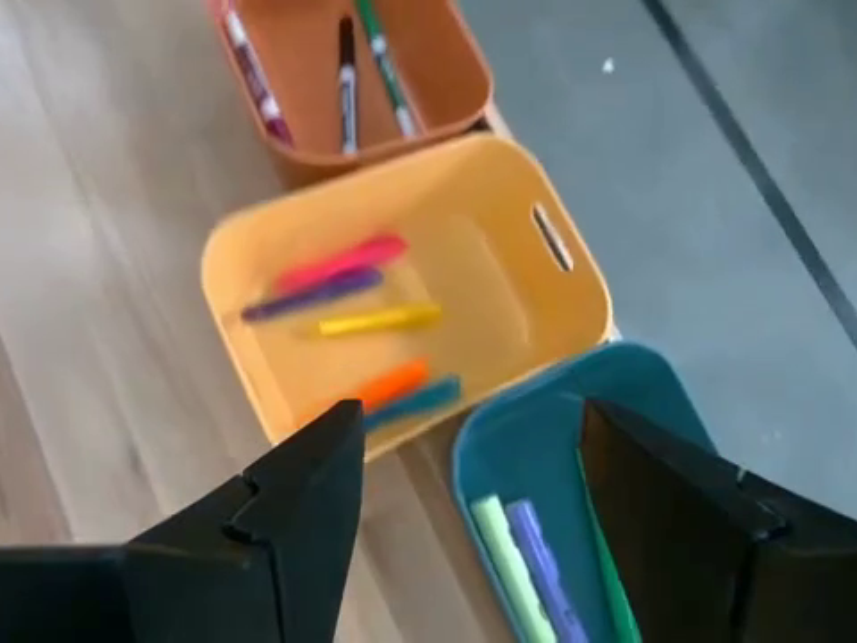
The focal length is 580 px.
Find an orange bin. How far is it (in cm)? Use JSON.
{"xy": [436, 34], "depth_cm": 38.7}
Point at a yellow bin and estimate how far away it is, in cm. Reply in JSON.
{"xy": [495, 261], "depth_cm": 40.5}
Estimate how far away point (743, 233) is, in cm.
157.1
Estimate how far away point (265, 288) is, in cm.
36.1
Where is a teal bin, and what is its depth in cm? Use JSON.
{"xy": [515, 447], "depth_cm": 37.4}
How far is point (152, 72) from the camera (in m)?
0.392
